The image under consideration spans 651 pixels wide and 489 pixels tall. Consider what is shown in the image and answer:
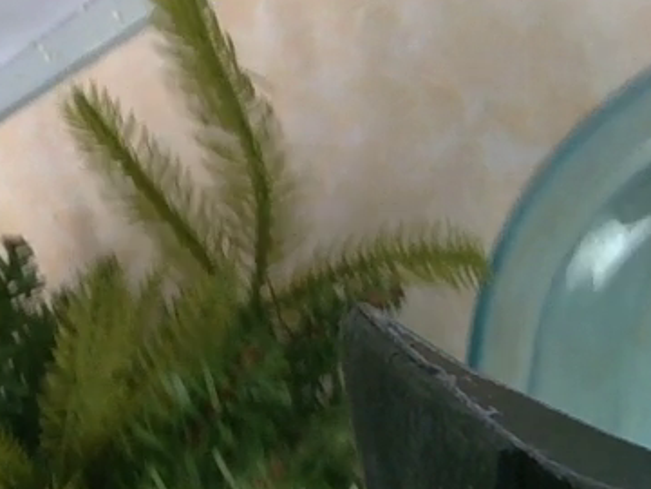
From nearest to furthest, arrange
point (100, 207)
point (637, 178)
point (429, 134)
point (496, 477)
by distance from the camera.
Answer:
point (496, 477)
point (637, 178)
point (429, 134)
point (100, 207)

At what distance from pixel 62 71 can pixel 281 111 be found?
12.3 centimetres

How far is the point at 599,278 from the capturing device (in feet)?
0.604

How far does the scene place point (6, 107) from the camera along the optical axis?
36.4cm

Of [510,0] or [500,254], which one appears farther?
[510,0]

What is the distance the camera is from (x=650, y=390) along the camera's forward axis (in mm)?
247

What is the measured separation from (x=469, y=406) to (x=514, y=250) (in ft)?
0.283

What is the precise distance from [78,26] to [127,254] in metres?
0.111

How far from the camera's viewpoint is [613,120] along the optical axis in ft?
0.564

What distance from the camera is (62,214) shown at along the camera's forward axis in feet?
1.116

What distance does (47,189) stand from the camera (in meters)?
0.344

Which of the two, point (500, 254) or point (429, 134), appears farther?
point (429, 134)

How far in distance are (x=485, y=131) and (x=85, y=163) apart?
0.558 feet

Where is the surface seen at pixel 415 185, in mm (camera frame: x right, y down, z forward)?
(29, -20, 275)

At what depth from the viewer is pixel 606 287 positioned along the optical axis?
18.7cm

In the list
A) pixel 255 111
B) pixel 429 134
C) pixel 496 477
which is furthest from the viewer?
pixel 255 111

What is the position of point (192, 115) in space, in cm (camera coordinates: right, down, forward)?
(-5.4, -5.2, 31.0)

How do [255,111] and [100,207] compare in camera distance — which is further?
[100,207]

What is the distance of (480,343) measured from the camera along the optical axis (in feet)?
0.599

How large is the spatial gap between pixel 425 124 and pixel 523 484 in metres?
0.201

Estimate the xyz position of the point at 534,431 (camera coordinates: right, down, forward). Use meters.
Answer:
(0.022, 0.020, 0.093)

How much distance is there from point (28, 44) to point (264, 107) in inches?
5.63

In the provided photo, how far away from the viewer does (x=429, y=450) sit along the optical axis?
107 mm
